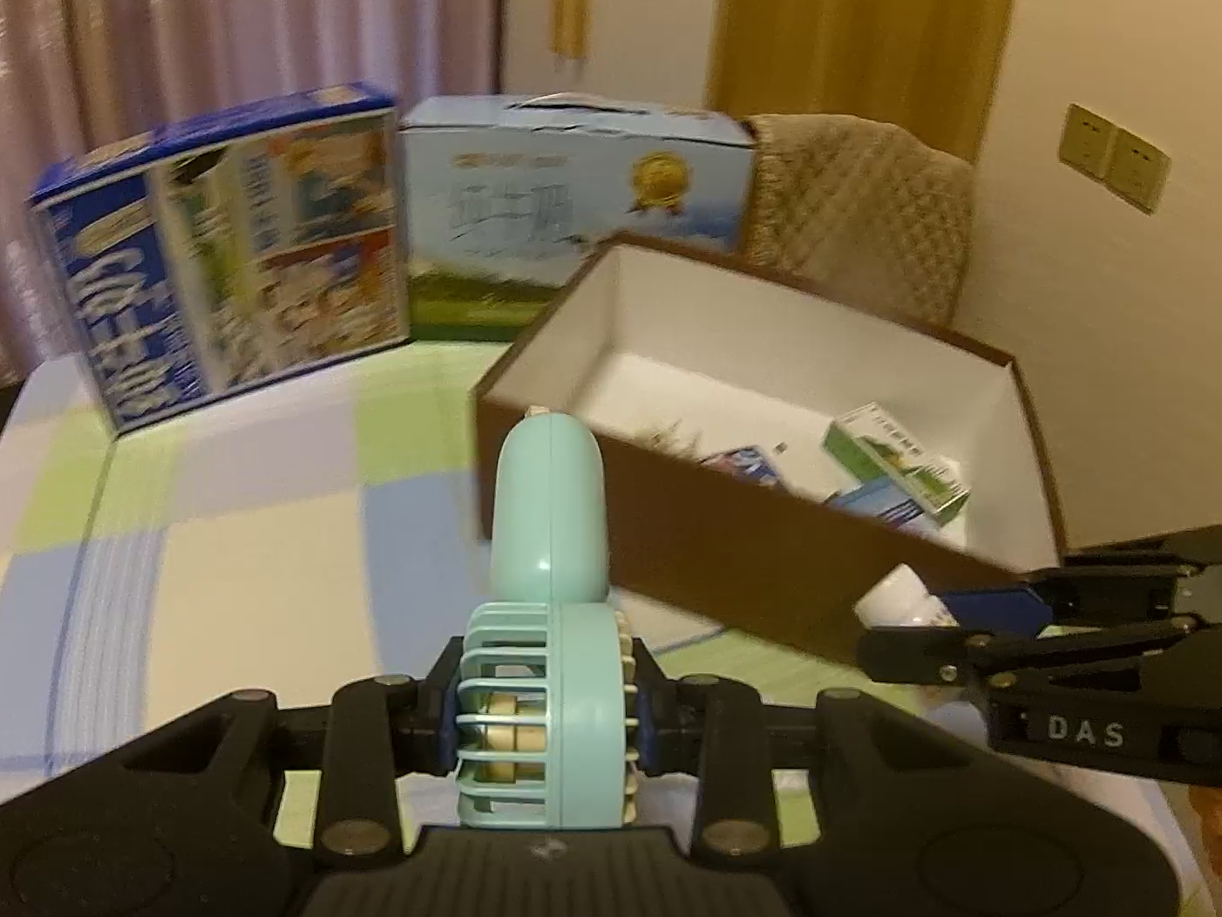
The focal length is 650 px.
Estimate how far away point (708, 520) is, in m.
0.321
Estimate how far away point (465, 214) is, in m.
0.476
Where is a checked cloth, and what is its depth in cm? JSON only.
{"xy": [217, 507], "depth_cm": 41.8}
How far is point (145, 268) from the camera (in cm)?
38.4
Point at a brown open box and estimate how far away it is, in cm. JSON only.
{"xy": [740, 542], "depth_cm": 32.2}
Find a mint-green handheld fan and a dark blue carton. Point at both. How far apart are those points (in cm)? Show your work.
Mint-green handheld fan: at (553, 638), depth ≈ 11.8 cm
Dark blue carton: at (234, 254), depth ≈ 41.9 cm
Gap across the image ≈ 30.9 cm
Depth gap = 41.9 − 11.8 = 30.1 cm
Straight-line distance = √(gap across the image² + depth gap²) = √(30.9² + 30.1²) = 43.1 cm
